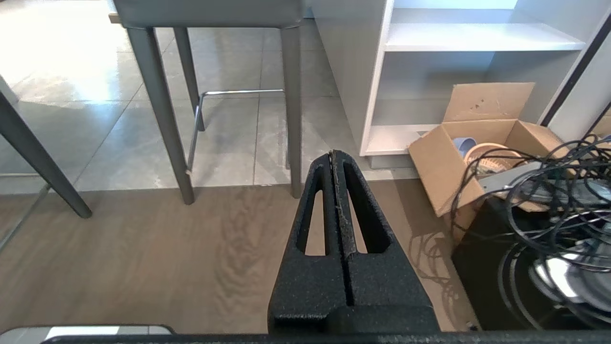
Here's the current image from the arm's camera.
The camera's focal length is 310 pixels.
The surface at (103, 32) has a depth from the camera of 83.9in.
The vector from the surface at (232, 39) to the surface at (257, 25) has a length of 61.8in.
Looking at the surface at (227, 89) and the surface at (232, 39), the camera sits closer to the surface at (227, 89).
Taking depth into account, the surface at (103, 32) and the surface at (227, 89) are 50.1in apart.
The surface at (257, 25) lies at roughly 26.4in from the camera.
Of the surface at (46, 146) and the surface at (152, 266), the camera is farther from the surface at (46, 146).
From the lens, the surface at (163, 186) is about 41.5in away.
